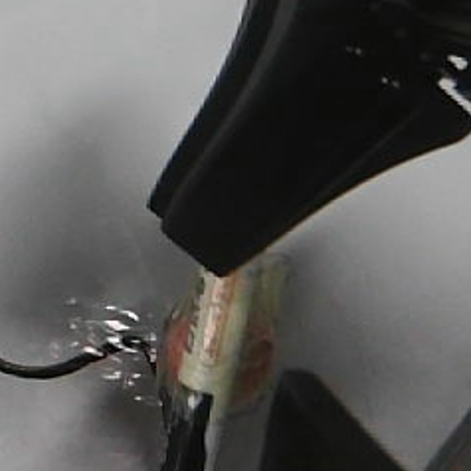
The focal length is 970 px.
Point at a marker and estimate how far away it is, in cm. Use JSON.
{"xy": [196, 408], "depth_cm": 26.4}
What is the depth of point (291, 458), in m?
0.098
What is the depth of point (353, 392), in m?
0.343
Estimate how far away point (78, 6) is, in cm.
34.6
